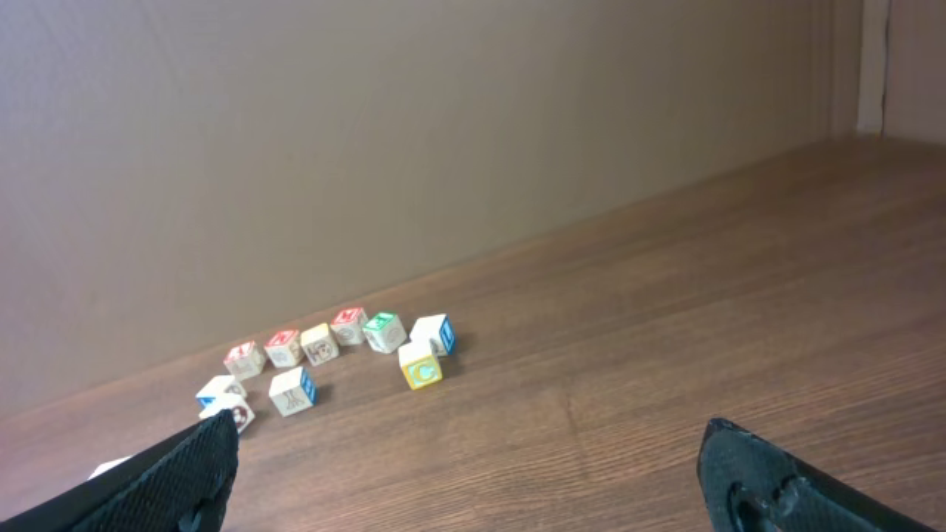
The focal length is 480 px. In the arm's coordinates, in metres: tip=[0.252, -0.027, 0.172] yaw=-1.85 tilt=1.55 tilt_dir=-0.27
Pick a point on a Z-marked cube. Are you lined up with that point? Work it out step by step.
Z-marked cube: pixel (293, 393)
Going straight down, the gripper lands: below the image
Gap right in the image ≈ -0.226 m
Gap up in the image ≈ 0.276 m
Image right, in the arm's axes = (cos(yaw), sin(yaw)) = (cos(-1.85), sin(-1.85)) = (-0.276, -0.961)
Image up, in the arm's axes = (-sin(yaw), cos(yaw)) = (0.961, -0.276)
Move = gap right · image right + gap up · image up = -0.226 · (-0.276, -0.961) + 0.276 · (0.961, -0.276) = (0.328, 0.141) m
Target = tip + move = (0.252, -0.027) + (0.328, 0.141) = (0.580, 0.114) m
Distance to move = √(0.328² + 0.141²) = 0.357 m
Lined up (within 0.02 m)? 0.357 ≥ 0.02, so no
